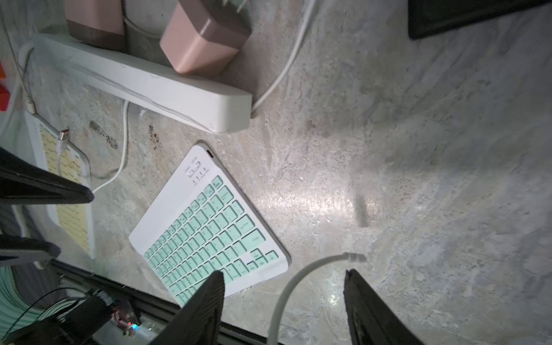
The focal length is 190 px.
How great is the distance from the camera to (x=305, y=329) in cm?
22.7

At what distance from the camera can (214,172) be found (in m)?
0.195

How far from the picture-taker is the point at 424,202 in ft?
0.447

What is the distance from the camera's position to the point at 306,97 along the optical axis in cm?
14.2

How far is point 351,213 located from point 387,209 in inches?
1.04

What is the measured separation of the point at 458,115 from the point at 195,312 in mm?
164

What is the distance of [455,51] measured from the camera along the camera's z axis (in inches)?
4.17

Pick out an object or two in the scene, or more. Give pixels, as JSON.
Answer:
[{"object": "white cable plug", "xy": [354, 256]}]

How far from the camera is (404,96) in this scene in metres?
0.121

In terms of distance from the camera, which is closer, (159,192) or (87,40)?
(87,40)

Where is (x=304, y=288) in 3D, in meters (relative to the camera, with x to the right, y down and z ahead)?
(0.025, 0.116, 0.205)

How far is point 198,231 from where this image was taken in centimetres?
23.6

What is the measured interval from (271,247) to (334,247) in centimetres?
6.4

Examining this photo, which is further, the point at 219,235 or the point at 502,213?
the point at 219,235

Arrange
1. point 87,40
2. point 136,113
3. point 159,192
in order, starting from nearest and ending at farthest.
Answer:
point 87,40 < point 136,113 < point 159,192

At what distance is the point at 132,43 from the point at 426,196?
0.917 ft

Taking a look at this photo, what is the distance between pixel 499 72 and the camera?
0.103 m

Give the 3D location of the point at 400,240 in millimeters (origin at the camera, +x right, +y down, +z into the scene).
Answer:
(93, 51, 151)
